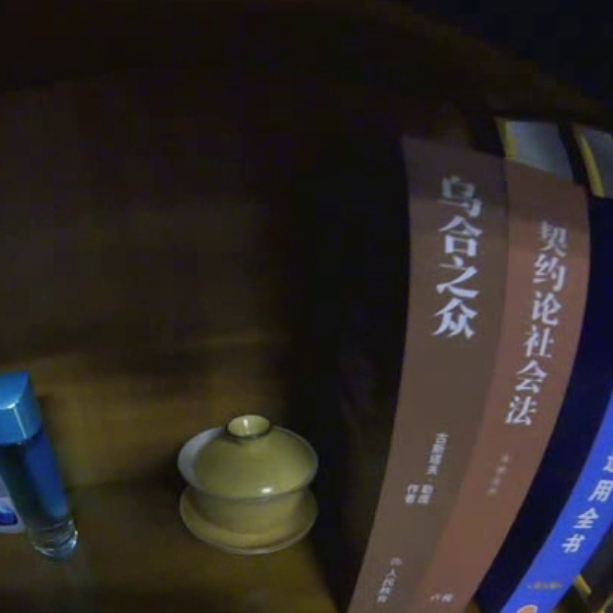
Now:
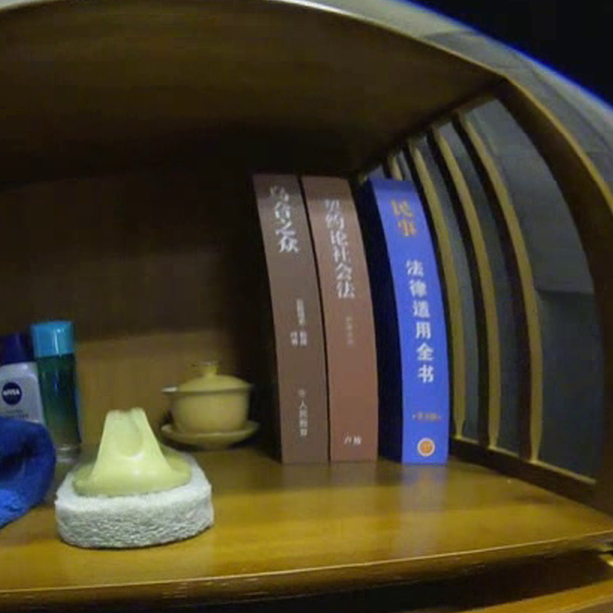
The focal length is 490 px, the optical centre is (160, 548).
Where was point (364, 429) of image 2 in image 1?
[460, 587]
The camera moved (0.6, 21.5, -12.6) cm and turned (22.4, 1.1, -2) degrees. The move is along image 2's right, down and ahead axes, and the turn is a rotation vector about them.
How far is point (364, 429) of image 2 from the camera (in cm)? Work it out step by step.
Same point in image 1: (460, 587)
Lens distortion: too large to triangulate
Estimated depth ≈ 32.8 cm
